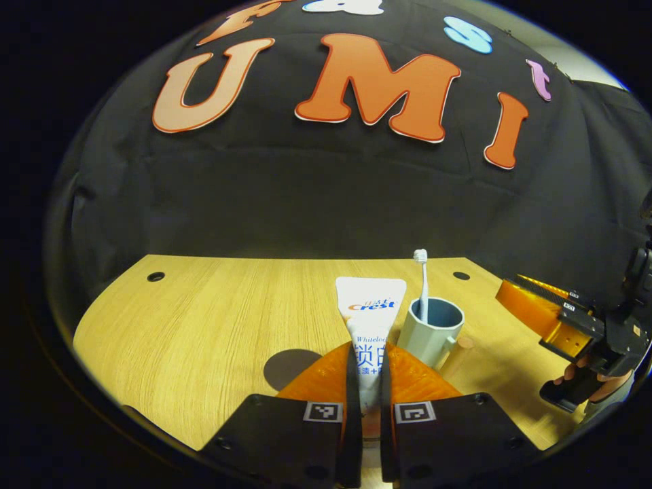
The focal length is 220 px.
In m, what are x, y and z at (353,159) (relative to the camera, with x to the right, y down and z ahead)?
(0.056, -0.223, 0.463)

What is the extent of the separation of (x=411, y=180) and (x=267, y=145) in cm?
36.3

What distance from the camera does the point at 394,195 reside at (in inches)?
20.85

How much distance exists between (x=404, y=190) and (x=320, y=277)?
1.105 ft

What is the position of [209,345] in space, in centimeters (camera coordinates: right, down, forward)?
(-20.9, 18.7, 29.6)

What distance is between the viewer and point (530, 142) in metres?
0.424

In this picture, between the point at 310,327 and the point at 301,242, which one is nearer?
the point at 310,327

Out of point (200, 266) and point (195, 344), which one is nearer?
point (195, 344)

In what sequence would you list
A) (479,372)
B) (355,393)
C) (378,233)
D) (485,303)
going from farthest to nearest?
1. (378,233)
2. (485,303)
3. (479,372)
4. (355,393)

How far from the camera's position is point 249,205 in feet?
1.613

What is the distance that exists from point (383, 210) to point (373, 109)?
296mm

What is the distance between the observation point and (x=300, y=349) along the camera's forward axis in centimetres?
31.6

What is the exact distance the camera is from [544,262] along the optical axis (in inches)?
18.61

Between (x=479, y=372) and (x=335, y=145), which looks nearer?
(x=479, y=372)

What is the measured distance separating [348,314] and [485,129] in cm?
67.8

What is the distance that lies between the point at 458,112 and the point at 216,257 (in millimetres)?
793

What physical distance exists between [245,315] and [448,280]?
52.8 centimetres

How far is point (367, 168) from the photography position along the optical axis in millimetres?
480

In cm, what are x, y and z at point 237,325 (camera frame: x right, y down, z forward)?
(-17.2, 16.6, 35.7)

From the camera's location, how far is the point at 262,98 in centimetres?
34.9

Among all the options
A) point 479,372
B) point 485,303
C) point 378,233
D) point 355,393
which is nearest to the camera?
point 355,393

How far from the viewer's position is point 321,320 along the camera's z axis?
0.398 meters

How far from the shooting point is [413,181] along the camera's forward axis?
50.9 cm
